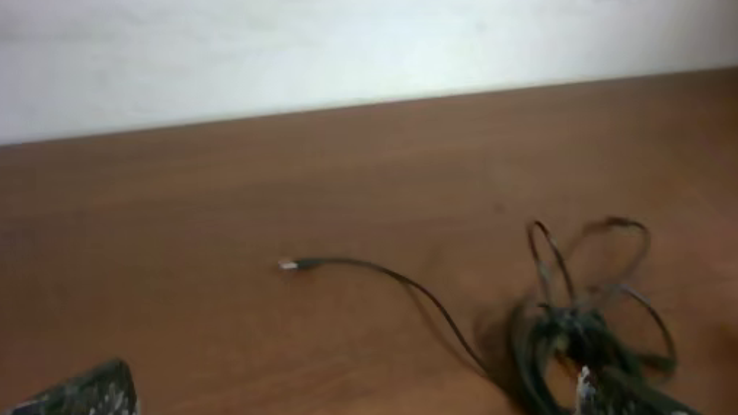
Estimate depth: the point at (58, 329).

About 14.2 in.

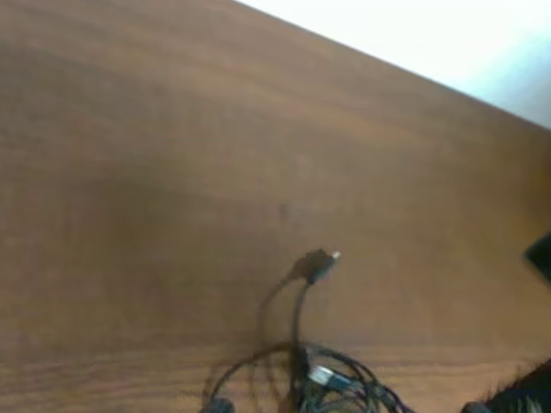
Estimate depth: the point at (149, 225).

About 16.0 in.

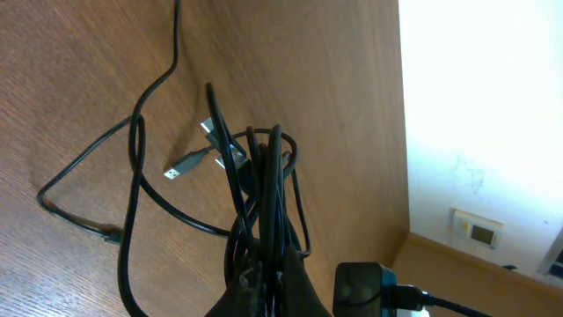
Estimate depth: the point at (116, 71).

About 8.8 in.

